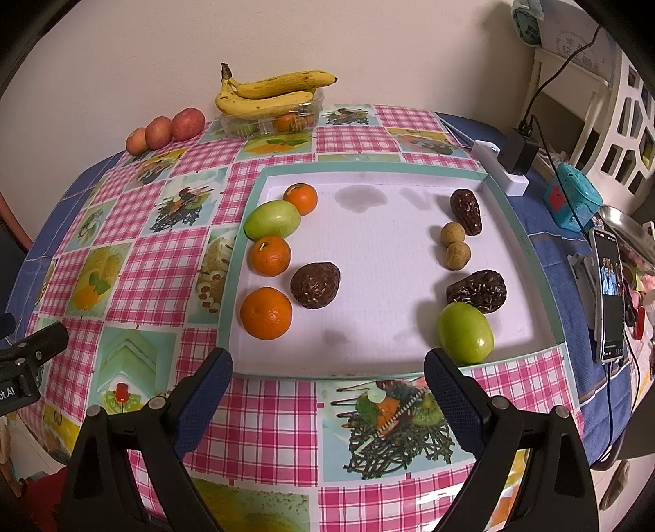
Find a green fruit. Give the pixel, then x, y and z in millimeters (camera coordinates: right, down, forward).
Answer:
(466, 332), at (98, 36, 154)

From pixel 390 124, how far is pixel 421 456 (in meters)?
0.506

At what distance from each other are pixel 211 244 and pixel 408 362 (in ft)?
0.754

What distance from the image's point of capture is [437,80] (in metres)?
0.390

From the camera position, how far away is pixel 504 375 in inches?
6.50

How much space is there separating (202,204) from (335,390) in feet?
0.917

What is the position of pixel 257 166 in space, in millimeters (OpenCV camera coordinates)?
(-97, -162, 321)

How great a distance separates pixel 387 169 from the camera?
27.7 cm

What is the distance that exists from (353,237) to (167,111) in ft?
1.982

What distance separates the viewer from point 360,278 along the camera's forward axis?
0.221 meters

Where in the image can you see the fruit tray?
(409, 368)

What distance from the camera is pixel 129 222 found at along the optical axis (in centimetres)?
29.5

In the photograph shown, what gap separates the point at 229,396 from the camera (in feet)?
0.563

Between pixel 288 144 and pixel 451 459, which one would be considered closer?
pixel 451 459

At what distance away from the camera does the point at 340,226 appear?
254 mm

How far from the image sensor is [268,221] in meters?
0.220

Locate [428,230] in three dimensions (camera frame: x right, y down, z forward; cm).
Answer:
(10.8, -5.4, 24.8)

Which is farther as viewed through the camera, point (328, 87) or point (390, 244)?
point (328, 87)
